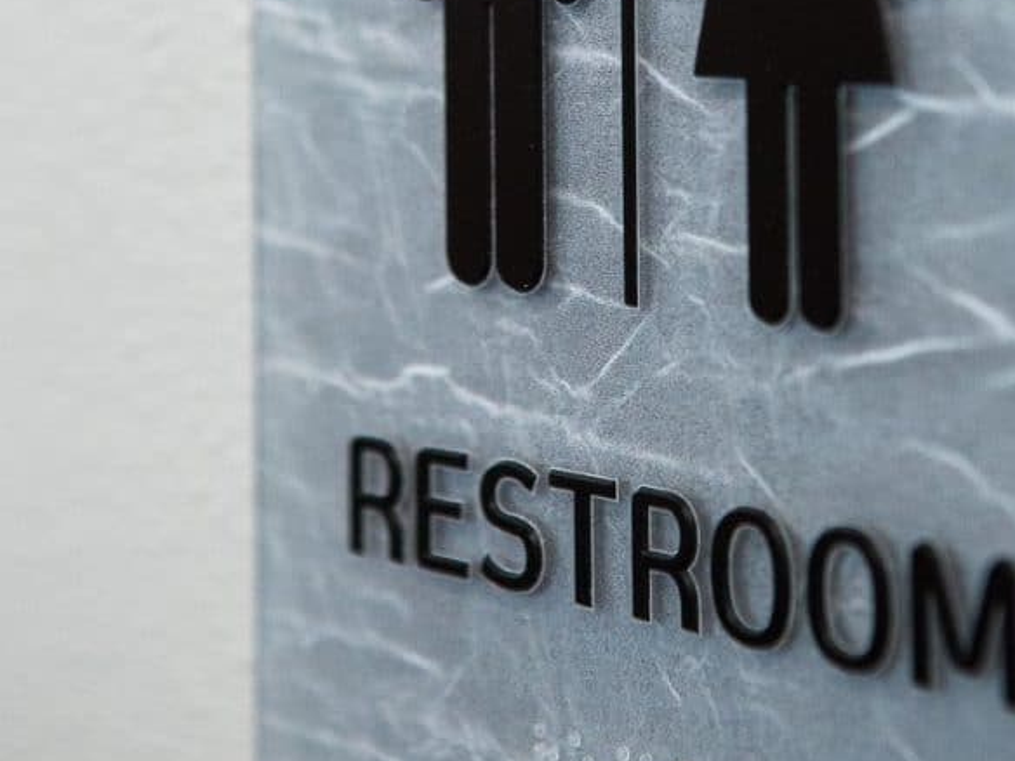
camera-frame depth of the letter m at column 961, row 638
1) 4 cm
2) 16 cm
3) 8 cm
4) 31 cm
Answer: 4) 31 cm
